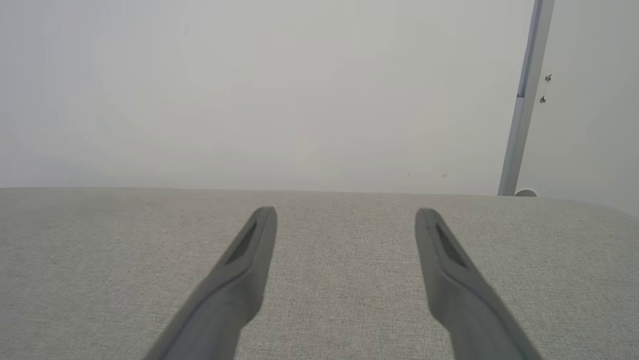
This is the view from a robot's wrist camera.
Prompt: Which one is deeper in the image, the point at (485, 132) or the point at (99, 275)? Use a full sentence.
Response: In terms of distance to the camera, between the point at (99, 275) and the point at (485, 132) the larger belongs to the point at (485, 132).

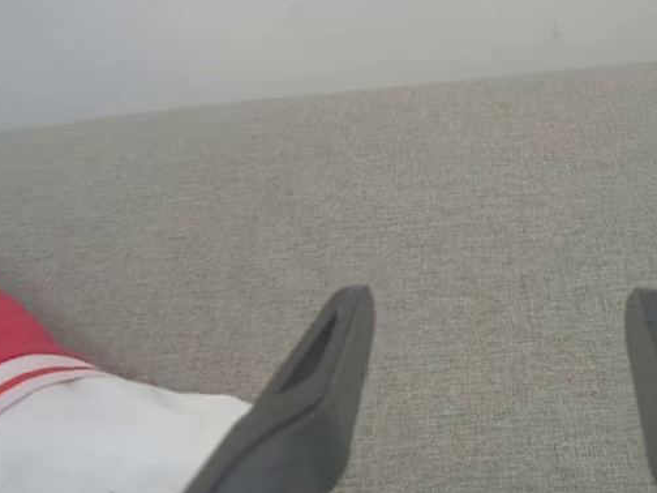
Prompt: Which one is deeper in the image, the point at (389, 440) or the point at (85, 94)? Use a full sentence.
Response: In terms of distance to the camera, between the point at (85, 94) and the point at (389, 440) the larger belongs to the point at (85, 94).

